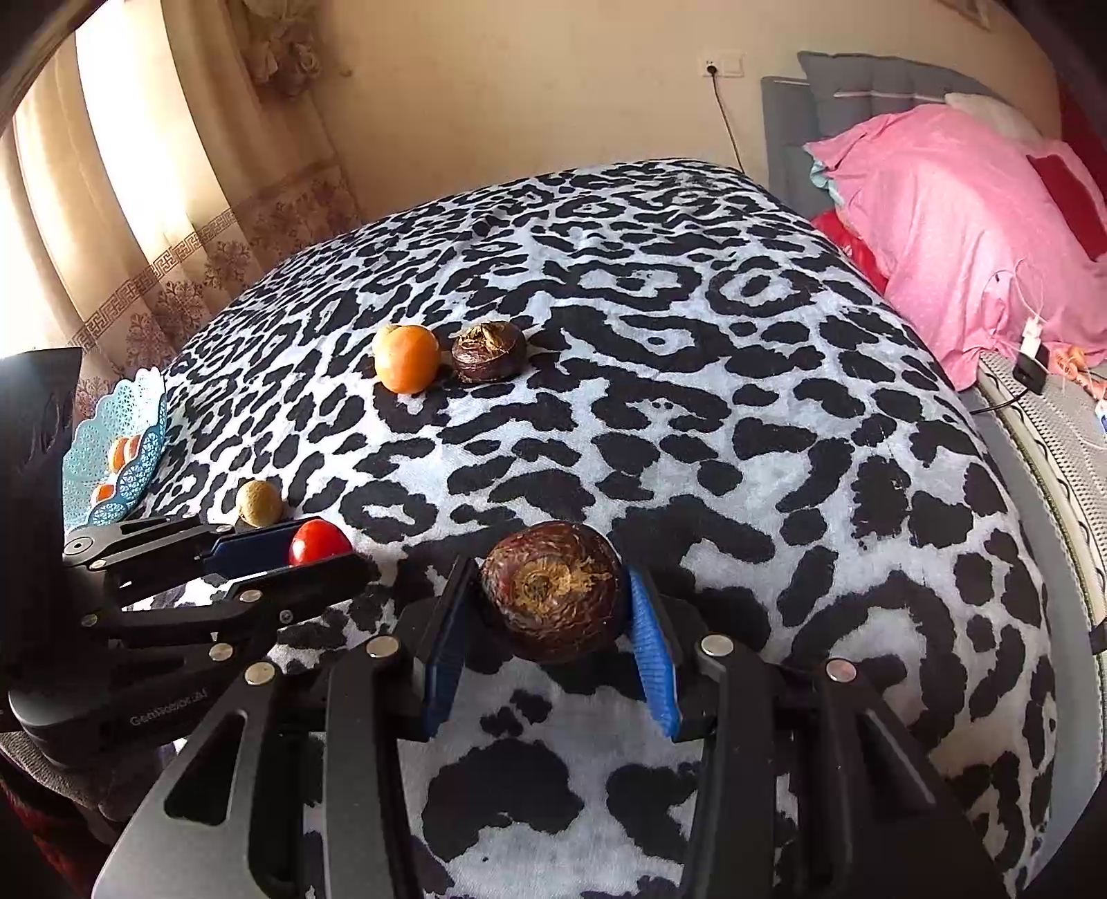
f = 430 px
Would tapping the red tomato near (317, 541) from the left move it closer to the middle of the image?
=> yes
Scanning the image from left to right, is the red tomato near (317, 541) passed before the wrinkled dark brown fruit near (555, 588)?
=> yes
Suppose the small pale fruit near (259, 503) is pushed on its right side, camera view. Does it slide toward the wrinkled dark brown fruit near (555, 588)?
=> no
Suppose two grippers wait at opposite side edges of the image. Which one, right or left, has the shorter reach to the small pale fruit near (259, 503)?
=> left
